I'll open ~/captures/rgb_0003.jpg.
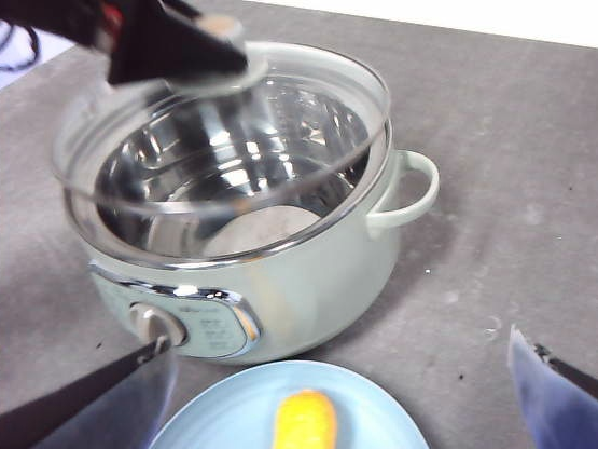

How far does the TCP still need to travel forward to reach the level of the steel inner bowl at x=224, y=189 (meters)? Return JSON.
{"result_m": 0.340}
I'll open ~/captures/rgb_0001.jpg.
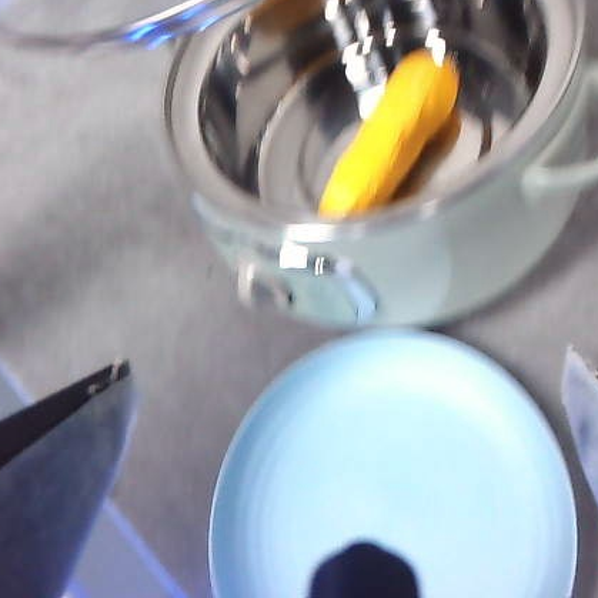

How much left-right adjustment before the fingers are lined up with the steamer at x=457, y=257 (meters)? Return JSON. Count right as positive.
{"right_m": 0.054}
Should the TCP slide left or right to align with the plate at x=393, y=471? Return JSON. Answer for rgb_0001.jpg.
{"result": "right"}
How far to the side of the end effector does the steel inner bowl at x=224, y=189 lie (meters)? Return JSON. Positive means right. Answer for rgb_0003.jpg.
{"right_m": -0.114}
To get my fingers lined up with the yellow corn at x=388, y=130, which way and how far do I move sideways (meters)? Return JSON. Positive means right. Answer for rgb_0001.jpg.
{"right_m": 0.022}
